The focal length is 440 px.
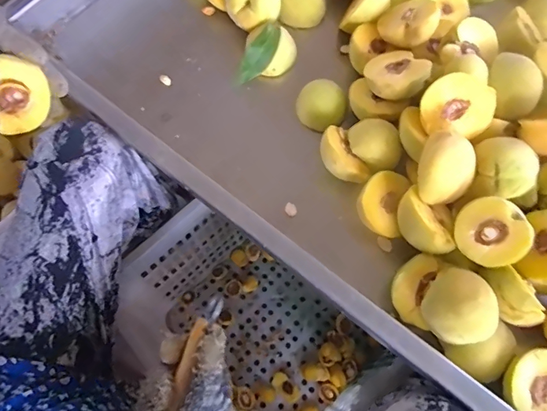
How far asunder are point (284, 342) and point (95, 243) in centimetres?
44.0

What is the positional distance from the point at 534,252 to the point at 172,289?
56.1 centimetres

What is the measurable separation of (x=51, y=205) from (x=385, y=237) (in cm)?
33.3

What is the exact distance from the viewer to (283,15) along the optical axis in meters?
0.559

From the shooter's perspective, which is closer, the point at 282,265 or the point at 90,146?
the point at 90,146

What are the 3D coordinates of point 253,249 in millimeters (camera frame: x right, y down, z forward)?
(-38, 84, 848)

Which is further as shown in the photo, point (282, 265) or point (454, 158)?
point (282, 265)

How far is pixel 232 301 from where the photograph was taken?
0.815 meters

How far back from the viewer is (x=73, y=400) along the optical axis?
429mm

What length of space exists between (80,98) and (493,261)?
445 millimetres

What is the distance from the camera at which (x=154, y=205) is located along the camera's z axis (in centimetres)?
59.3

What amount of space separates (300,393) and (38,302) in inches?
19.05

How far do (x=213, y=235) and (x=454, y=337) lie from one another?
0.442 m

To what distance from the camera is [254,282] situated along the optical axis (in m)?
0.838

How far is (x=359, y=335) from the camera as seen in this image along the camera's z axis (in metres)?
0.797

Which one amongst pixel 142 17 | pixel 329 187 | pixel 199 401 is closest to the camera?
pixel 199 401

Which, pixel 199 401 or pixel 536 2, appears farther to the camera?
pixel 536 2

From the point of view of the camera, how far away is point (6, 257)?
437 mm

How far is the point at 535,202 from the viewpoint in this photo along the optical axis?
43.1 centimetres

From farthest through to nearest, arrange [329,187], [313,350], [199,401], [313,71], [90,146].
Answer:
[313,350]
[313,71]
[329,187]
[90,146]
[199,401]

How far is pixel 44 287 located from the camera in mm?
441

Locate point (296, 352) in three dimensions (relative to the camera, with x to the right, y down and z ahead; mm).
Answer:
(41, 261, 788)

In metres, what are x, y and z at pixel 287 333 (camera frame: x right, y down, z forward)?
(0.026, 0.231, 0.798)
